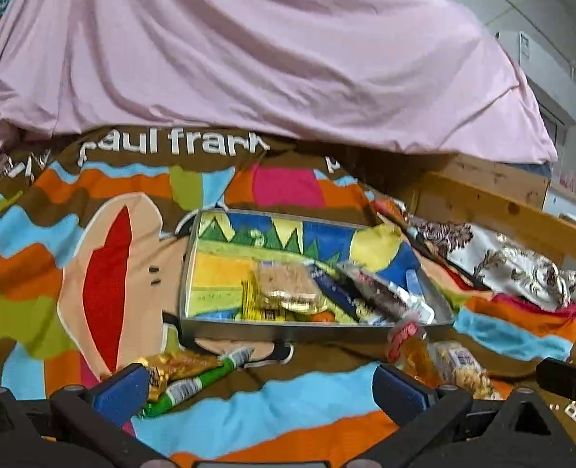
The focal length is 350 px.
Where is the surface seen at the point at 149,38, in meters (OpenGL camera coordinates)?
(-0.322, 0.494, -0.719)

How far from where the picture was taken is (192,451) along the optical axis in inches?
8.34

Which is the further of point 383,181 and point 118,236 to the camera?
point 383,181

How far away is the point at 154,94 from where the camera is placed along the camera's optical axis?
2.298 feet

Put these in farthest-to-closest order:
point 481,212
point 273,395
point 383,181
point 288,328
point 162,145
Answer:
point 383,181 > point 481,212 > point 162,145 > point 288,328 > point 273,395

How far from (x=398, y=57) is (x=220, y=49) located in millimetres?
413

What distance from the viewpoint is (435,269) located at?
54.7cm

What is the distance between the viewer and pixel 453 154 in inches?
31.47

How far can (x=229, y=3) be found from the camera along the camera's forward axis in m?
0.707

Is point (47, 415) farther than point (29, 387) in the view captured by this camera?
No

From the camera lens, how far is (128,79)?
2.293 ft

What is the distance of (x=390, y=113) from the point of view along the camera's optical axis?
0.776m

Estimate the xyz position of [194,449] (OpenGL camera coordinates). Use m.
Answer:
(-0.067, -0.157, -0.216)

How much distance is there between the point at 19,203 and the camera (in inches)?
14.41

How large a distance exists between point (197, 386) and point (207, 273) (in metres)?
0.207

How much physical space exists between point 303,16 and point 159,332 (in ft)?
2.507

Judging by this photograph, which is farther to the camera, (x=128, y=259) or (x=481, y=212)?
(x=481, y=212)

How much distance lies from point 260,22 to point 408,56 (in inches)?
13.95

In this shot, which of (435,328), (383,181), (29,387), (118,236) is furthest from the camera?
(383,181)

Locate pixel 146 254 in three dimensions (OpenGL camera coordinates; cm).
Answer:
(-18.7, -2.4, -43.8)

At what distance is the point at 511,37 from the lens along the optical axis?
1.217 meters

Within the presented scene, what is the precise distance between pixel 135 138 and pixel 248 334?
46.6 centimetres

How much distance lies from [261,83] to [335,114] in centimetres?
18.1
